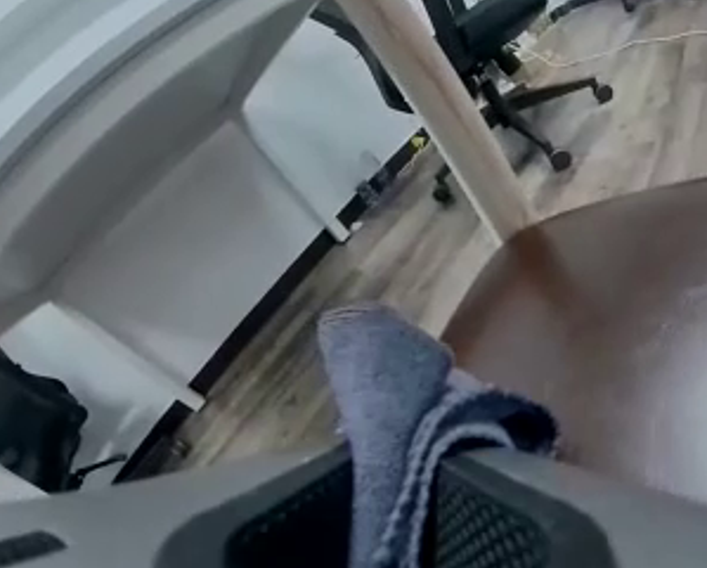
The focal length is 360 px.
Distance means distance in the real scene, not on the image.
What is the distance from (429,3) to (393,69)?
80.6 cm

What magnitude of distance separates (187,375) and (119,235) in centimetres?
58.1

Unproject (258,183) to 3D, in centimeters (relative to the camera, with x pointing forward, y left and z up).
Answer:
(136.7, 37.4, 38.9)

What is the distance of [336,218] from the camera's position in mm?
1503

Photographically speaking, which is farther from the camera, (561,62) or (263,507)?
(561,62)

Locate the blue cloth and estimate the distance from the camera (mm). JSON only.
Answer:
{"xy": [384, 446], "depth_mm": 87}

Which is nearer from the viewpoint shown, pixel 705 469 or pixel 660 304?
pixel 705 469

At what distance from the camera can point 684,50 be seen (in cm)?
78.1

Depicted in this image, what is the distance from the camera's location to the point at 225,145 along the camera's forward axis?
4.203ft

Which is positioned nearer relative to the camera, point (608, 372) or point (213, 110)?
point (608, 372)

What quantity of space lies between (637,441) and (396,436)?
0.076m

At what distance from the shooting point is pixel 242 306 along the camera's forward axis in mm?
1426

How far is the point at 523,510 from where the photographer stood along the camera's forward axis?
5.9 cm

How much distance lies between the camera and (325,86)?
1.412 metres

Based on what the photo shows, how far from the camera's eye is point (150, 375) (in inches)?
48.60

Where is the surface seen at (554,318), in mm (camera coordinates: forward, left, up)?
(138, -85, -15)

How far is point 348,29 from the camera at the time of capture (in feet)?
2.958

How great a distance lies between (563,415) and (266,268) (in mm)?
1408
